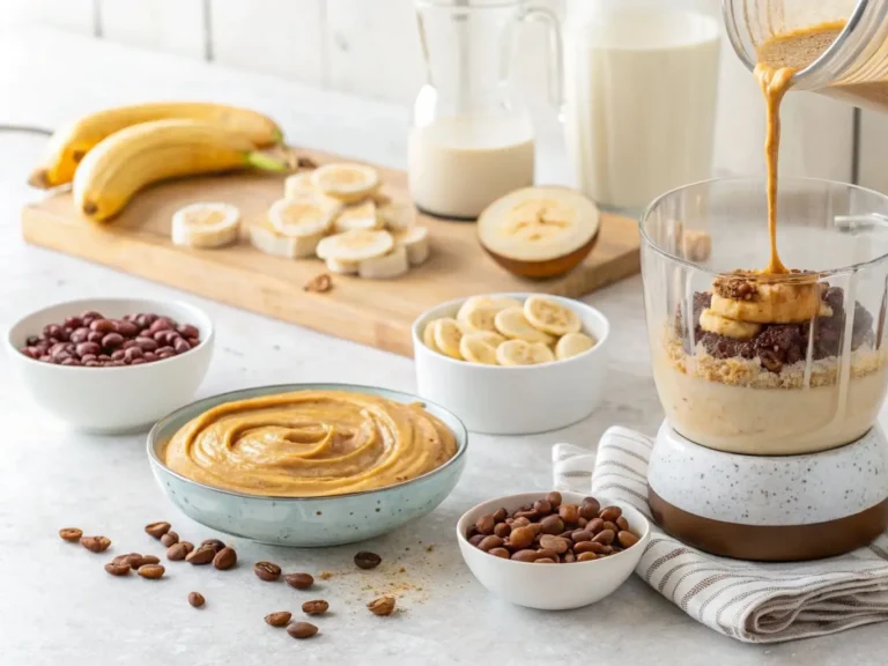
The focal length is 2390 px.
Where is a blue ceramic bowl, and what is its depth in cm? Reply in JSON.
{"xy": [304, 510], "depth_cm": 118.2}
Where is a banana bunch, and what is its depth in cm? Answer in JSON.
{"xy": [152, 150], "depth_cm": 170.0}
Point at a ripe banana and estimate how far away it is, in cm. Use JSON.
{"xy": [138, 113], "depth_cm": 179.4}
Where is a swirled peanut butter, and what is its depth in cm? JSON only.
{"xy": [310, 443], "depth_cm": 123.6}
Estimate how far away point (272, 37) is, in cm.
211.6
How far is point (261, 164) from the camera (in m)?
1.751
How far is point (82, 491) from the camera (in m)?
1.288
